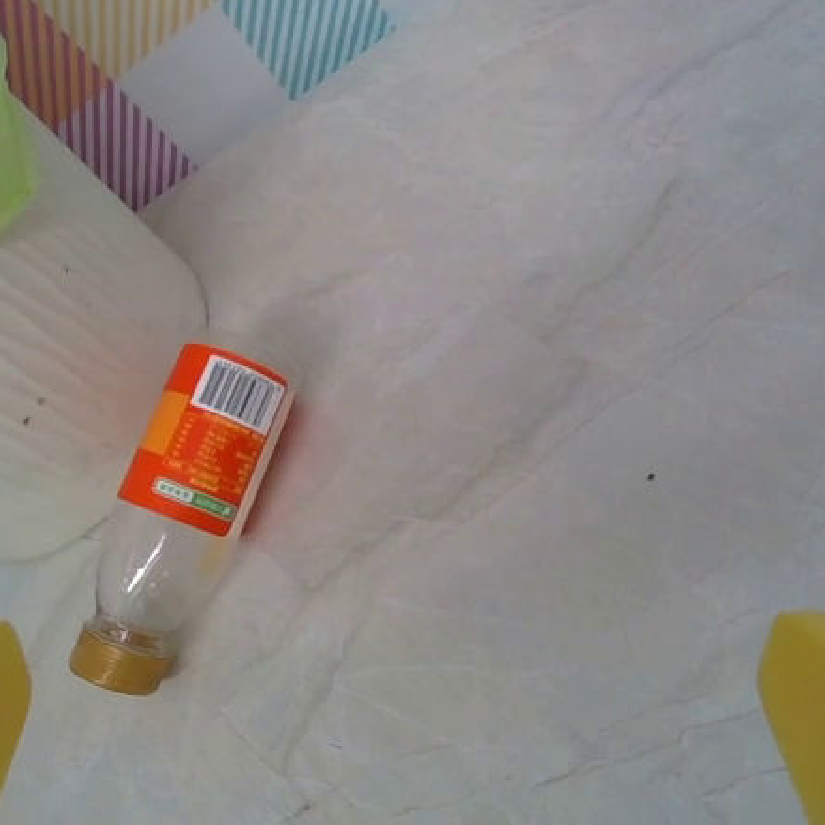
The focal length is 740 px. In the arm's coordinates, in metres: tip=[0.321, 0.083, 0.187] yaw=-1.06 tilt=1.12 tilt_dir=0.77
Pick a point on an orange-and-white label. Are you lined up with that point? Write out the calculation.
Orange-and-white label: at (202, 450)
Spot straight below the gripper: (670, 778)
Gap right in the picture: about -0.154 m
Gap up in the picture: about 0.128 m
Picture right, in the arm's axes = (cos(yaw), sin(yaw)) = (cos(-1.06), sin(-1.06)) = (0.489, -0.872)
Picture up, in the arm's axes = (-sin(yaw), cos(yaw)) = (0.872, 0.489)
Move = gap right * picture right + gap up * picture up = -0.154 * (0.489, -0.872) + 0.128 * (0.872, 0.489) = (0.036, 0.197) m
Target = tip + move = (0.321, 0.083) + (0.036, 0.197) = (0.357, 0.280) m
Length of the move = sqrt(0.036^2 + 0.197^2) = 0.200 m
Lined up (within 0.02 m)? 0.200 >= 0.02, so no
